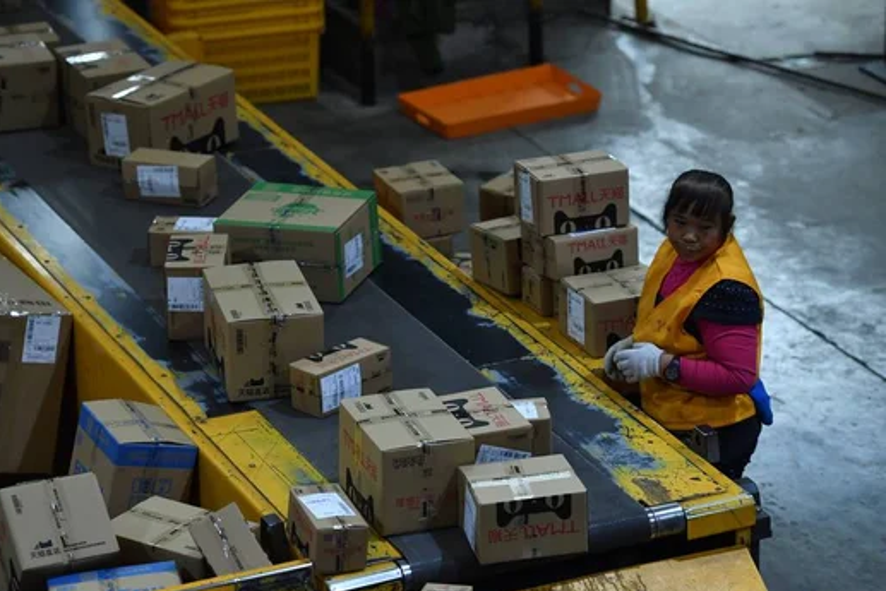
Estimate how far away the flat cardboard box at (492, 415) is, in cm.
800.1
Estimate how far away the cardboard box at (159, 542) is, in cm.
778.9
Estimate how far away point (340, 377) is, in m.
8.99
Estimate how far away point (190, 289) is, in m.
9.79
